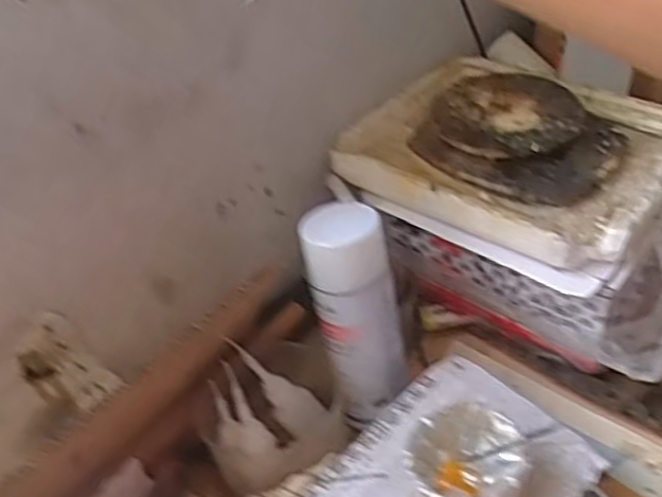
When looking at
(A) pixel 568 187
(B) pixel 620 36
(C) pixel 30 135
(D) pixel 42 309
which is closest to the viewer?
(B) pixel 620 36

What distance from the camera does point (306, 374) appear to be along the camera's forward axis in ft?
2.07

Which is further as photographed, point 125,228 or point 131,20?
point 125,228

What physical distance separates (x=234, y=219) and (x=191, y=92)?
0.402 feet

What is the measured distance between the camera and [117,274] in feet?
1.89

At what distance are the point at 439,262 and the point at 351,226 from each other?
6.32 inches

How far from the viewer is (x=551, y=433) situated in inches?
21.63

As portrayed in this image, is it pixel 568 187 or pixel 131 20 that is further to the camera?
pixel 568 187

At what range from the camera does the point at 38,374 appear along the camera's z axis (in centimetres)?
55.8

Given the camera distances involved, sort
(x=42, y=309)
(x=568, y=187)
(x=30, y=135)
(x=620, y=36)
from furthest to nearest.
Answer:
1. (x=568, y=187)
2. (x=42, y=309)
3. (x=30, y=135)
4. (x=620, y=36)

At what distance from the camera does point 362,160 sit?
66.4 cm

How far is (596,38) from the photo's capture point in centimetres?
31.6

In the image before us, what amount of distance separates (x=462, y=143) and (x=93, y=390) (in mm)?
361

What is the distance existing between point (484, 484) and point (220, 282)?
0.29 meters

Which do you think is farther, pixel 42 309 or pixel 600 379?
pixel 600 379

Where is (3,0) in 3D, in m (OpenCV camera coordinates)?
(-0.188, -0.144, 0.450)

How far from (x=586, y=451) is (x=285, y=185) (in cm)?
34.7

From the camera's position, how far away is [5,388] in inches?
21.21

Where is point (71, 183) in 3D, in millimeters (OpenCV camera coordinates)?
(-175, -44, 522)

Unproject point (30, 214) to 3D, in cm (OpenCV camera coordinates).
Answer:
(-19.5, -2.2, 50.3)

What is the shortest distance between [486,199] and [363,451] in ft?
0.76

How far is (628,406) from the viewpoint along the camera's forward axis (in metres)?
0.60

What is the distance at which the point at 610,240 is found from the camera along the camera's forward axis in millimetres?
565
